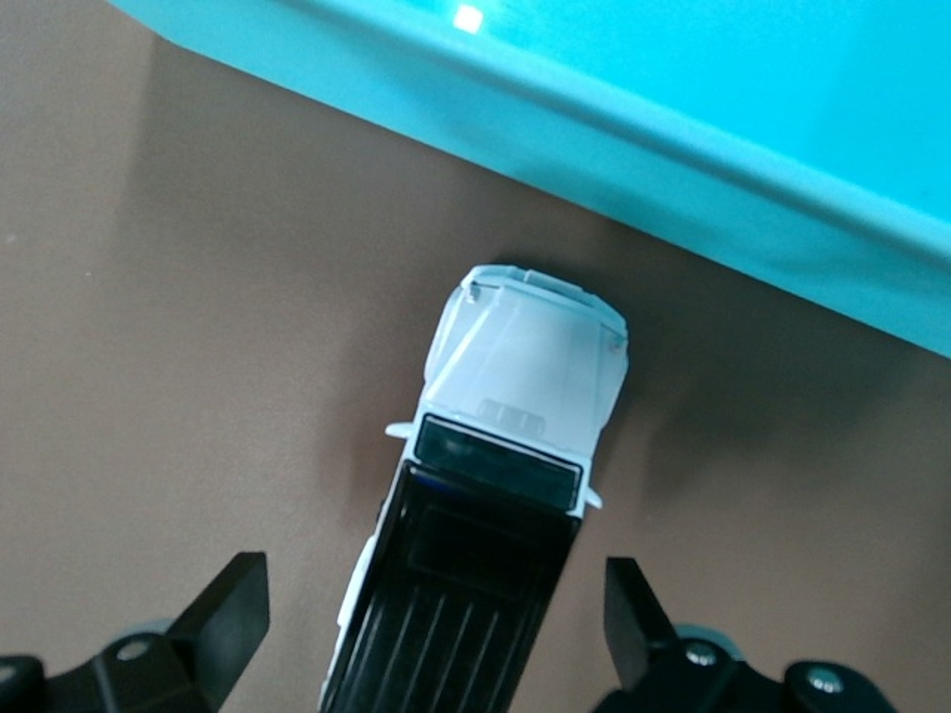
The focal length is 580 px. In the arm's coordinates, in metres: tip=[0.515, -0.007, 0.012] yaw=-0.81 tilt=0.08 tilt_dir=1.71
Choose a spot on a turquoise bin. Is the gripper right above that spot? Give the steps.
Turquoise bin: pixel (840, 89)
Spot straight below the gripper: (441, 568)
Gap right in the picture ≈ 0.116 m
Gap up in the picture ≈ 0.135 m
Picture right, in the arm's axes = (cos(yaw), sin(yaw)) = (cos(-0.81), sin(-0.81)) = (0.689, -0.724)
Picture up, in the arm's axes = (-sin(yaw), cos(yaw)) = (0.724, 0.689)
Move = gap right × picture right + gap up × picture up = 0.116 × (0.689, -0.724) + 0.135 × (0.724, 0.689) = (0.178, 0.009) m
Target = tip + move = (0.515, -0.007) + (0.178, 0.009) = (0.693, 0.002) m
Distance to move = √(0.178² + 0.009²) = 0.178 m
Lined up (within 0.02 m)? 0.178 ≥ 0.02, so no
